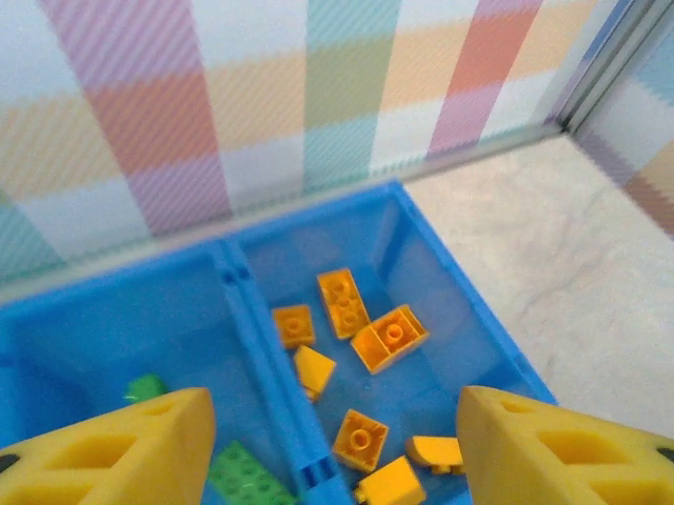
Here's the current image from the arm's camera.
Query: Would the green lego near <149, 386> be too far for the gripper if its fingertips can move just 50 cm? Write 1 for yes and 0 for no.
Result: 0
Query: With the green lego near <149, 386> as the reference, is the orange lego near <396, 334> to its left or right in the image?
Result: right
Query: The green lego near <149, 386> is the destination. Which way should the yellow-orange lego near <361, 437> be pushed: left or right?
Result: left
